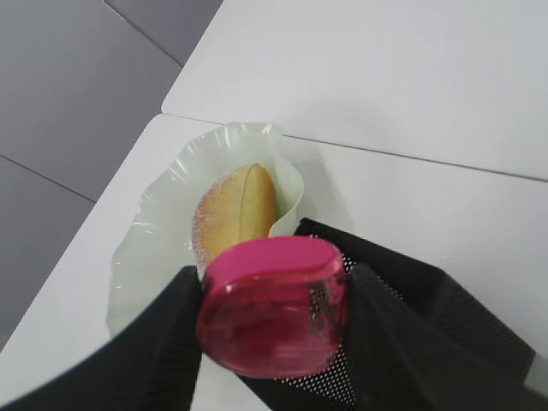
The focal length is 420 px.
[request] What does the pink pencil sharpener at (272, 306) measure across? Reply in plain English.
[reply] Looks like 3.6 centimetres.
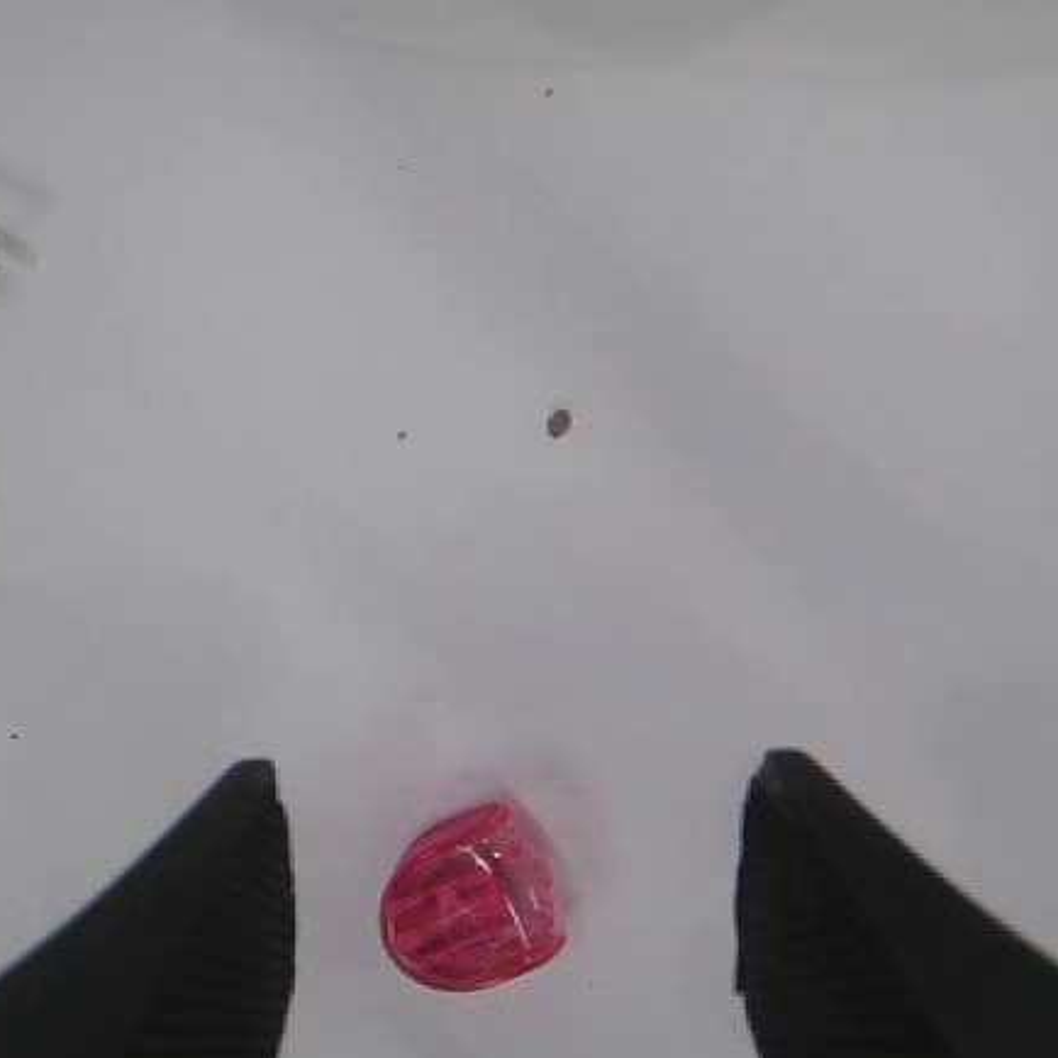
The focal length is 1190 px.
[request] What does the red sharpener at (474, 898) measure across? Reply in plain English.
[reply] Looks like 4.5 centimetres.
